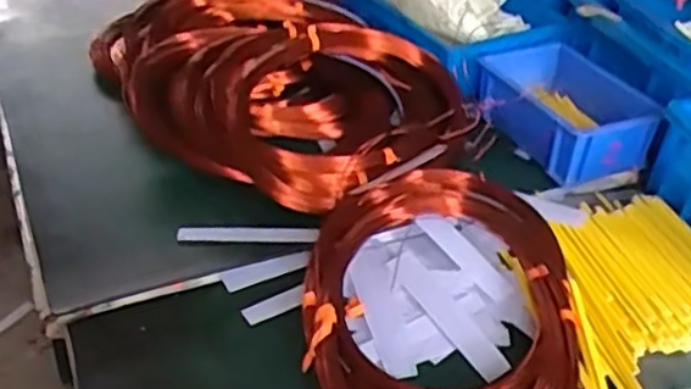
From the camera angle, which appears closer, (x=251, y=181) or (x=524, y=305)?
(x=524, y=305)

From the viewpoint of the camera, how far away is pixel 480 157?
663mm

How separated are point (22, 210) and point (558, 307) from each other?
1.340ft

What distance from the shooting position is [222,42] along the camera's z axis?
681 millimetres

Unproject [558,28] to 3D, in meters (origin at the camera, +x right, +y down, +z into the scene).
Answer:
(0.206, -0.161, 0.760)

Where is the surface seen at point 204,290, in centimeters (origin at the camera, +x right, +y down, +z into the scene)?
(-9.6, 6.5, 52.7)

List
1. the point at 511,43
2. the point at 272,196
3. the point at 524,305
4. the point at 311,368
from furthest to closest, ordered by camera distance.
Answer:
the point at 511,43 > the point at 272,196 > the point at 524,305 > the point at 311,368

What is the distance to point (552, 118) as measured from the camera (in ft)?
2.01

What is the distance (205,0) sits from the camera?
2.398 ft

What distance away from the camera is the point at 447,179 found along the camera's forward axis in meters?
0.58

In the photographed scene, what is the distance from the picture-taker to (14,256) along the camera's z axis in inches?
66.37

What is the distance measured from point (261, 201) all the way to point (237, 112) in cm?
8.6

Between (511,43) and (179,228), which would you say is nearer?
(179,228)

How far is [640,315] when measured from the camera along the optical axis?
0.52m

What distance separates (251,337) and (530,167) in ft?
0.98

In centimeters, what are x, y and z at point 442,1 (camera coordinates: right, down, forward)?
(9.4, -18.6, 75.3)

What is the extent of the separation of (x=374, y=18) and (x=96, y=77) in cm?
28.7

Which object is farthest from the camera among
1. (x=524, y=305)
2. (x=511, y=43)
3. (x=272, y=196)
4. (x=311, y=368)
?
(x=511, y=43)

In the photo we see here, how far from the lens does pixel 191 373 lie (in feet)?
1.57

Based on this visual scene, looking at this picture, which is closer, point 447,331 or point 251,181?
point 447,331

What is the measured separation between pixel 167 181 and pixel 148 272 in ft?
0.41

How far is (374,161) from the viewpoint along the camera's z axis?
628mm

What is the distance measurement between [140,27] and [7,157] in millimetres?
183
